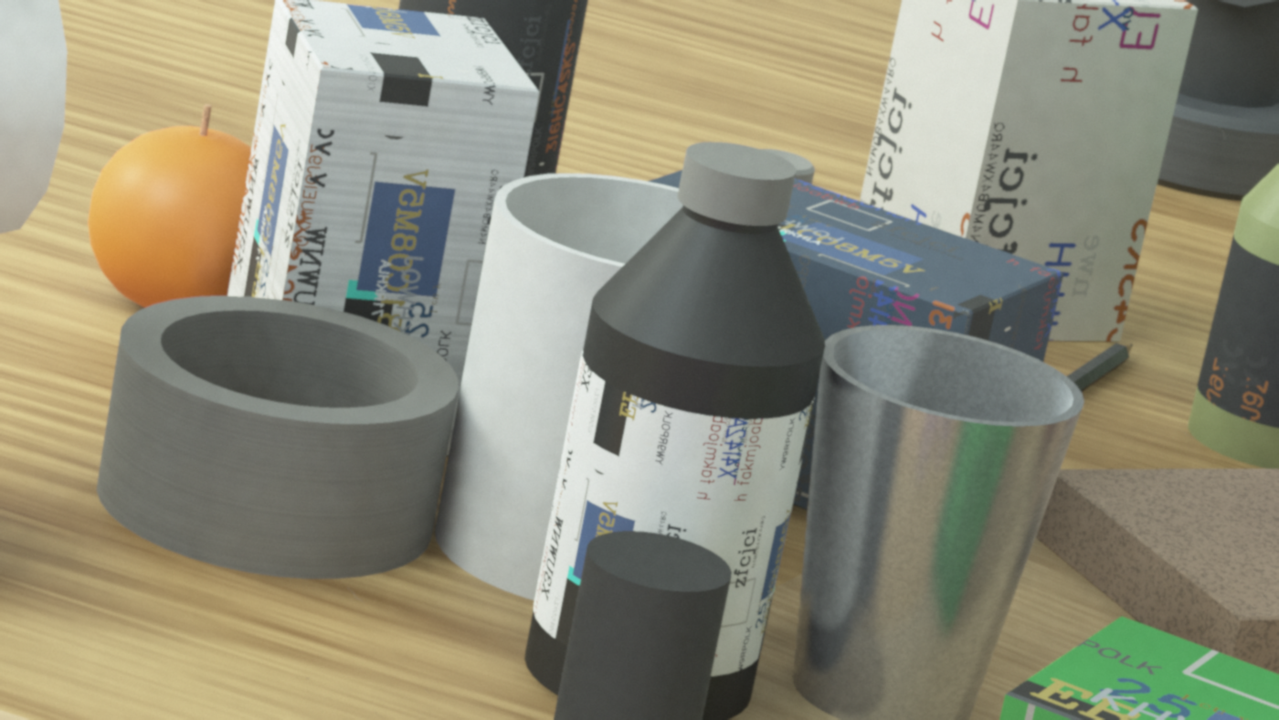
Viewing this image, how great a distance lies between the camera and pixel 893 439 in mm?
1187

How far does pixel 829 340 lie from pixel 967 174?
0.336 meters

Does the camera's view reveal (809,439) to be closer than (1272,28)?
Yes

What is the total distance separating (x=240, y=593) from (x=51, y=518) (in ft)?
0.214

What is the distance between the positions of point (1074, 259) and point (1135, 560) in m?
0.255

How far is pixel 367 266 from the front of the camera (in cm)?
133.4

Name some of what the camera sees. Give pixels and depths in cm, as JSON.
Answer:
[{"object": "bottle", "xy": [692, 407], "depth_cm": 116.7}]

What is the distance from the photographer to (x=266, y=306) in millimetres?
1319

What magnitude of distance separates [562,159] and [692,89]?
140 mm

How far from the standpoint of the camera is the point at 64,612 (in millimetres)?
1201

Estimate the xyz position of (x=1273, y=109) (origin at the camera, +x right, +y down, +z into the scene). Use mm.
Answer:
(261, -103, 1812)

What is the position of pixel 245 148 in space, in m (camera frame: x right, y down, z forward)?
(-0.128, -0.069, 1.428)

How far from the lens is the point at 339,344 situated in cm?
131.8

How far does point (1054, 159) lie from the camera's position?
155.2 cm

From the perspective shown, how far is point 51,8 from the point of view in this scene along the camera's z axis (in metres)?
1.163

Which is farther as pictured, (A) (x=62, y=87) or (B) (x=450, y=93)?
(B) (x=450, y=93)

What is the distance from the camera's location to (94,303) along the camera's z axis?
1.436 m
